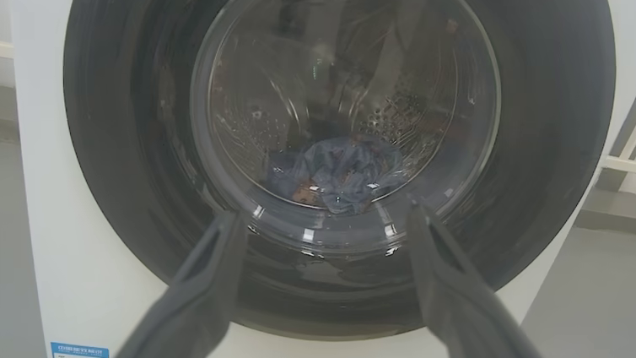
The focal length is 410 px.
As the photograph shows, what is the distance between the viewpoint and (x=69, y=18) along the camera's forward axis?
324mm

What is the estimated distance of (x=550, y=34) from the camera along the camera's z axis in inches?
13.21

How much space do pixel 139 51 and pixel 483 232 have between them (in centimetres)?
36.9

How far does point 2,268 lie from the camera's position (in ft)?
2.489

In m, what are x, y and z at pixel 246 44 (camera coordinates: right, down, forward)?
(-0.065, -0.126, 0.385)

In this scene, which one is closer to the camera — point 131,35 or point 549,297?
point 131,35

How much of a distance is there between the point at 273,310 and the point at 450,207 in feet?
0.725

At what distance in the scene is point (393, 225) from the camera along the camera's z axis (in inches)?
18.39

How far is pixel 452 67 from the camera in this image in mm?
387

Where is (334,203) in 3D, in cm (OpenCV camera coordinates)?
(2.4, 3.3, 53.3)

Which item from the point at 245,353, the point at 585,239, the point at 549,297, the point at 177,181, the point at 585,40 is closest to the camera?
the point at 585,40

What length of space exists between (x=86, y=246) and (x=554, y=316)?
3.234ft

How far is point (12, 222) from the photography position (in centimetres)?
87.6

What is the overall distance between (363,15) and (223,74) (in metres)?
0.143

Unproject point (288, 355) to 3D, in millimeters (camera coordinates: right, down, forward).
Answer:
(-36, 227, 527)

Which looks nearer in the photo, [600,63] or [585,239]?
[600,63]

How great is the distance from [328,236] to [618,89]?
1.136ft

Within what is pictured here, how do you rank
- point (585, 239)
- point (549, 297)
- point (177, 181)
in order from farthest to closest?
point (585, 239), point (549, 297), point (177, 181)

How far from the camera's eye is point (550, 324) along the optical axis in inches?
35.74

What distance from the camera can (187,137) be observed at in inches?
15.78

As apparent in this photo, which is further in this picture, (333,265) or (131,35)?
(333,265)

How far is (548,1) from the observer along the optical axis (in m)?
0.320

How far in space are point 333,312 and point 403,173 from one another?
0.599 feet
